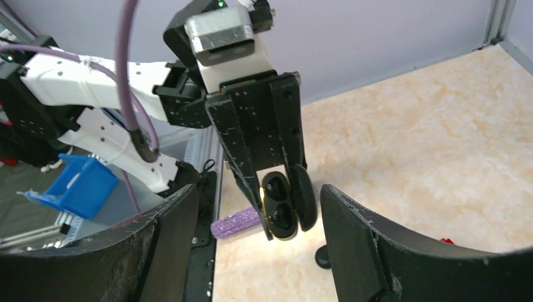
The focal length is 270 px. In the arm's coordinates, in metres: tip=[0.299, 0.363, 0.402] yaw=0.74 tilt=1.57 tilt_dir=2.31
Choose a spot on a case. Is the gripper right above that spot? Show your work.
Case: at (283, 211)
Where the gripper would land: below the image
Offset right in the image ≈ -0.004 m
Offset up in the image ≈ 0.018 m
Image right, in the arm's axes = (cos(yaw), sin(yaw)) = (cos(0.74), sin(0.74)) = (0.738, 0.674)
Image up, in the arm's axes = (-sin(yaw), cos(yaw)) = (-0.674, 0.738)
Move = offset right · image right + offset up · image up = -0.004 · (0.738, 0.674) + 0.018 · (-0.674, 0.738) = (-0.015, 0.011) m
Goal = tip + move = (0.299, 0.363) + (-0.015, 0.011) = (0.284, 0.374) m
Length of the move = √((-0.015)² + 0.011²) = 0.019 m
Lined up (within 0.02 m)? 0.019 < 0.02, so yes
